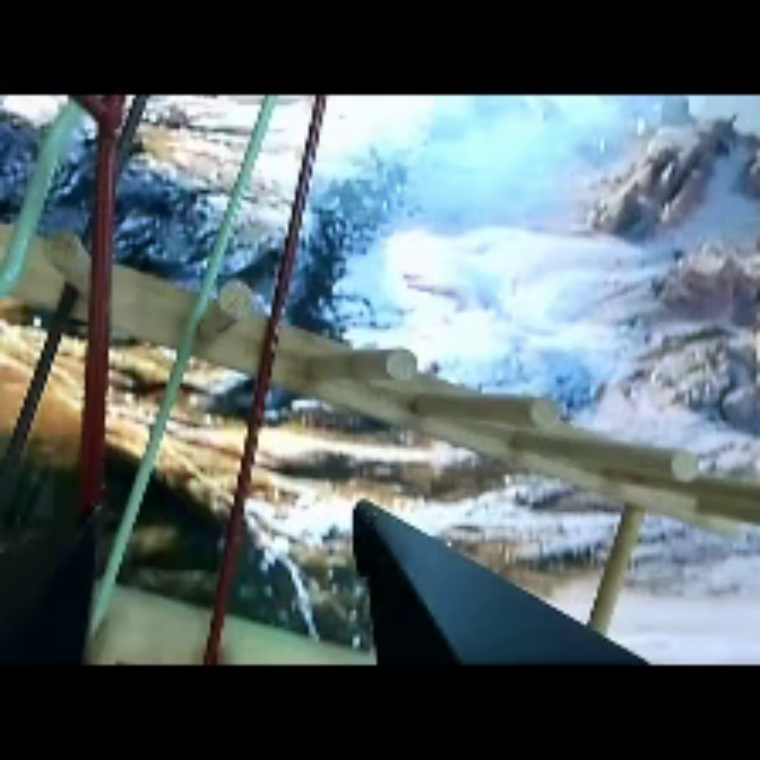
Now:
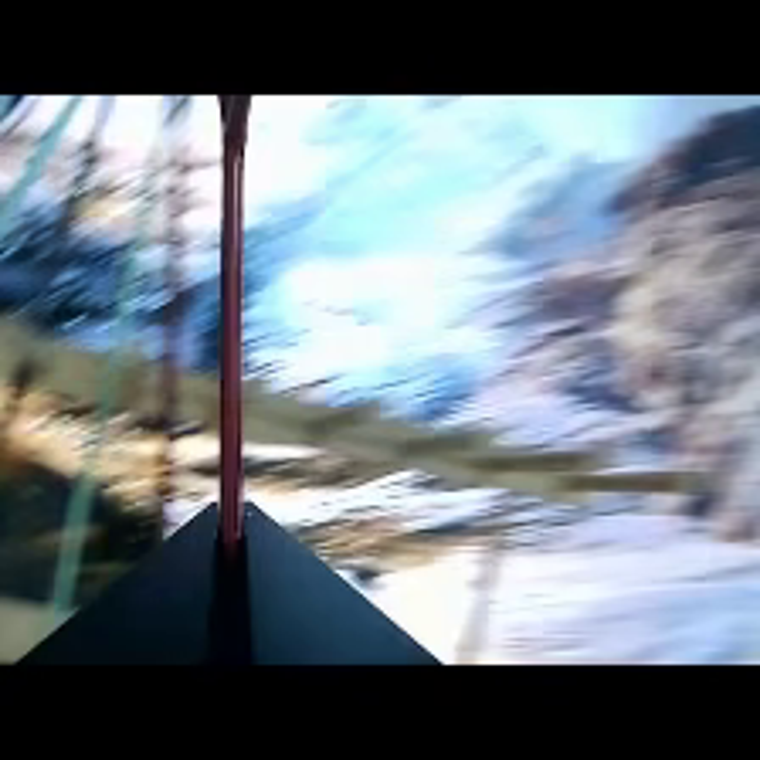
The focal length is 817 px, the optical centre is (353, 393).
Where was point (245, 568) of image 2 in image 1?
on the gripper
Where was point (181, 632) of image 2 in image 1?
on the gripper
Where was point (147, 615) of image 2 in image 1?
on the gripper
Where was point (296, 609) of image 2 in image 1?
on the gripper
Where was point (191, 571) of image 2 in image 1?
on the gripper
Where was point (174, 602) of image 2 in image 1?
on the gripper
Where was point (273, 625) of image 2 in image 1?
on the gripper
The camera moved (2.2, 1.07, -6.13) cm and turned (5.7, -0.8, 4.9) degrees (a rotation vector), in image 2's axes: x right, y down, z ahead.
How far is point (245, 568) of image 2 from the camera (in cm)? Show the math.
Match in image 1: it moves with the camera, so can't triangulate
Depth by eye ~ 13.0 cm
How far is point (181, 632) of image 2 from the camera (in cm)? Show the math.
Match in image 1: it moves with the camera, so can't triangulate
Depth by eye ~ 10.8 cm
